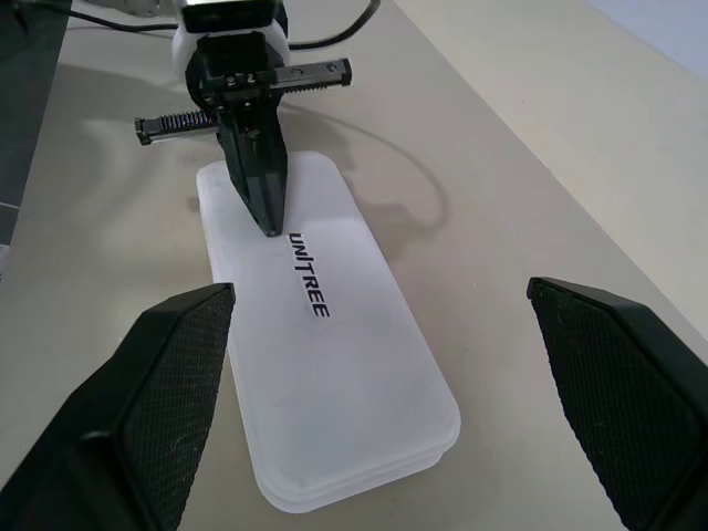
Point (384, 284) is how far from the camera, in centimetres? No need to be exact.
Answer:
22 cm
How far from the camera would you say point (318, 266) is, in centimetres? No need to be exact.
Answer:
22 cm
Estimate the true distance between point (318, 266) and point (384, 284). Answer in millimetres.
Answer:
34 mm
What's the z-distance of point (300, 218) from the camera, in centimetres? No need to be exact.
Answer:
24 cm
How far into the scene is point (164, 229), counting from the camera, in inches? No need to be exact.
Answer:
10 in
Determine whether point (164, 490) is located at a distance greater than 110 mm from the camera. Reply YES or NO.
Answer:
NO
